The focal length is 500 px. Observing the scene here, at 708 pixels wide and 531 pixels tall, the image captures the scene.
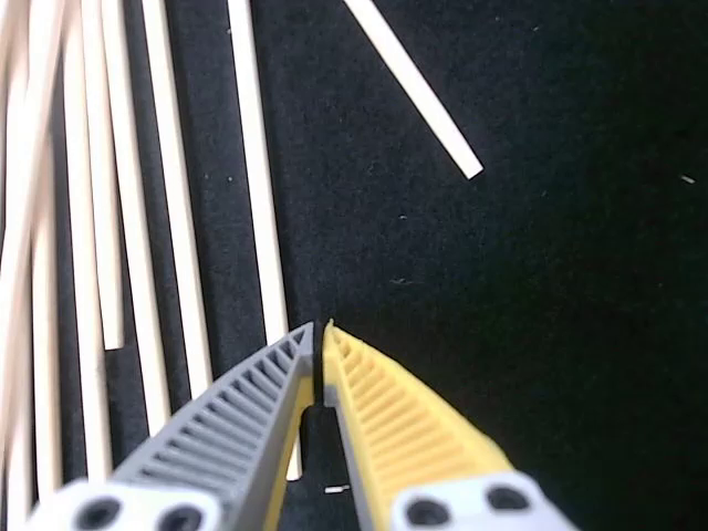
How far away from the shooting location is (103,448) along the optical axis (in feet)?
0.475

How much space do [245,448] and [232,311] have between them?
0.210 feet

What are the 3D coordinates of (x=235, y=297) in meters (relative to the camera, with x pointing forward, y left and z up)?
(0.145, 0.031, -0.011)

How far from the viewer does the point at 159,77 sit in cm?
14.7

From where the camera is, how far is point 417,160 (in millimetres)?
141

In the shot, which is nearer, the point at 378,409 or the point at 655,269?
the point at 378,409

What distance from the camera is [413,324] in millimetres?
140

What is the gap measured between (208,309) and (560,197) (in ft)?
0.339

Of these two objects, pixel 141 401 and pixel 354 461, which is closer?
pixel 354 461

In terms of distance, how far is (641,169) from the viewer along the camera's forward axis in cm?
13.6

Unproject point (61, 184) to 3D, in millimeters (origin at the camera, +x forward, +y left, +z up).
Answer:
(150, 83, 22)

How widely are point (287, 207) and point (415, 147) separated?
0.040 meters

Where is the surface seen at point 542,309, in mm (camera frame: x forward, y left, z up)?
(137, -54, -14)

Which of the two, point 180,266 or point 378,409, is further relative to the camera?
point 180,266

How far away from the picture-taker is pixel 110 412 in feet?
0.483

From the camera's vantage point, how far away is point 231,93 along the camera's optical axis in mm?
147

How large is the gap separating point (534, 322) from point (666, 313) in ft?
0.112

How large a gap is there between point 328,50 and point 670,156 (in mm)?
98

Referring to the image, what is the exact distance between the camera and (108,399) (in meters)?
0.147

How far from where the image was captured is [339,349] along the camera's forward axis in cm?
11.7

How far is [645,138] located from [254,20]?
0.114 m
